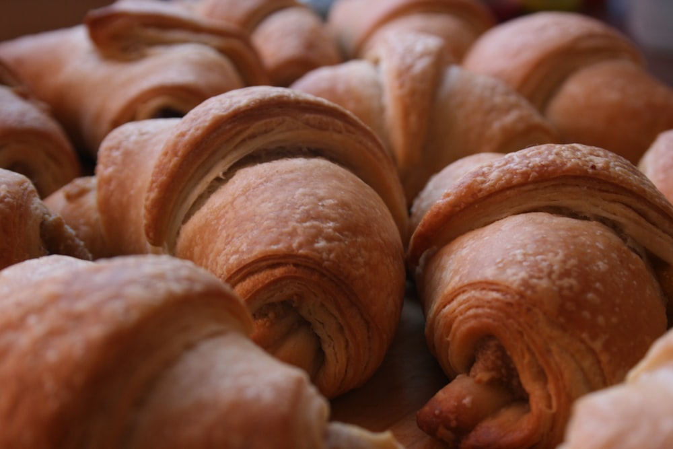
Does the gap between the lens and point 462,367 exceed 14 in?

no

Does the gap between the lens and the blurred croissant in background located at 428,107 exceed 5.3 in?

yes

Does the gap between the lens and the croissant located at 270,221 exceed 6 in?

yes

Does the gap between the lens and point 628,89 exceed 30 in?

no

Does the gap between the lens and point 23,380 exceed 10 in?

no

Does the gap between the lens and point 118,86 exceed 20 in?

no

